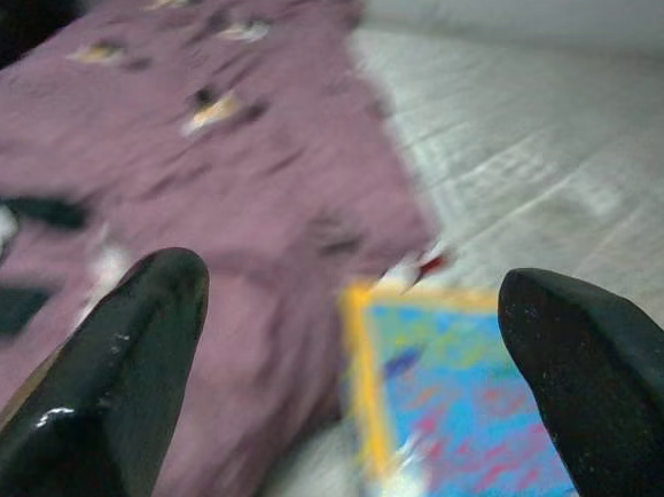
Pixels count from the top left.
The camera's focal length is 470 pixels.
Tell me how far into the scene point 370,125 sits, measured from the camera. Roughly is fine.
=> Looks like 65 cm.
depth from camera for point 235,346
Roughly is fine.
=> Estimated at 24 cm.
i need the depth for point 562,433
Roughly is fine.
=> 8 cm or so.
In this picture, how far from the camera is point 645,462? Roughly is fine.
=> Estimated at 6 cm.
